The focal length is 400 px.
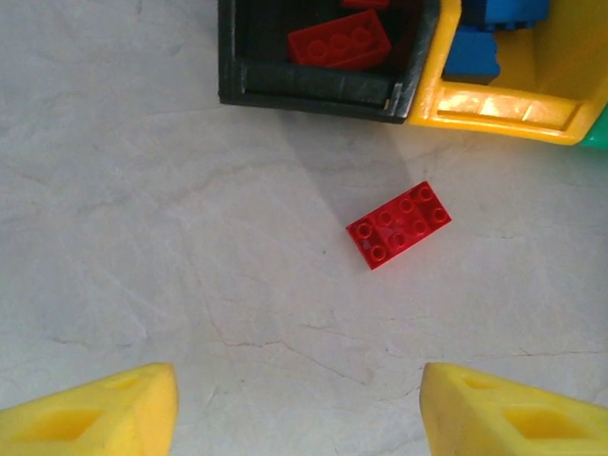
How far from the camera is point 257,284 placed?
25.6 centimetres

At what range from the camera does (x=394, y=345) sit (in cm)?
25.9

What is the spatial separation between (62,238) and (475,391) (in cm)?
25.3

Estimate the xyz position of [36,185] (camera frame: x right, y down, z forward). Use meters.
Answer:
(-0.172, -0.027, 0.251)

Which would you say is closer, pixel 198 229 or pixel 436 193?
pixel 198 229

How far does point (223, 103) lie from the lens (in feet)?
0.828

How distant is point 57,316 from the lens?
9.35 inches

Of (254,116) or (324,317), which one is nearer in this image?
(324,317)

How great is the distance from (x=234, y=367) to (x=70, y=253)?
0.408 ft

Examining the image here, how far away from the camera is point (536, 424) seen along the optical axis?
0.071m

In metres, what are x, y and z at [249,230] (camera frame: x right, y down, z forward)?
(-0.036, 0.001, 0.263)

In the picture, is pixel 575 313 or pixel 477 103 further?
pixel 575 313

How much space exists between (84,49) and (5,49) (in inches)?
1.99

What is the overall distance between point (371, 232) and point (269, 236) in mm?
66

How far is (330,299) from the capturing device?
0.260m

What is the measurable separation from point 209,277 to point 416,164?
0.535 ft

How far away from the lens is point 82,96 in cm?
26.6

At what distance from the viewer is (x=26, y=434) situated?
62 millimetres

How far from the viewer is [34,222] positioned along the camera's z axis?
0.809 ft

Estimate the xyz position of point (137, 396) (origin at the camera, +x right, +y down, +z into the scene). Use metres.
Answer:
(-0.031, 0.031, 0.072)

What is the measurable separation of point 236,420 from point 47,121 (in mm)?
228
